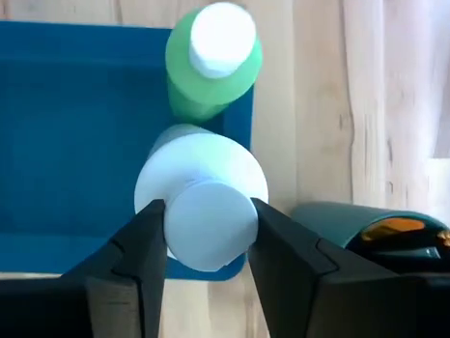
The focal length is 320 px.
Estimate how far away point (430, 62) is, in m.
0.300
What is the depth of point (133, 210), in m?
0.299
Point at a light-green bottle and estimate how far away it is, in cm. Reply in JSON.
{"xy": [213, 51], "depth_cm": 13.2}
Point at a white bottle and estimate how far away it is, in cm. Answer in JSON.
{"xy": [210, 239], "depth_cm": 8.9}
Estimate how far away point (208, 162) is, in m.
0.110
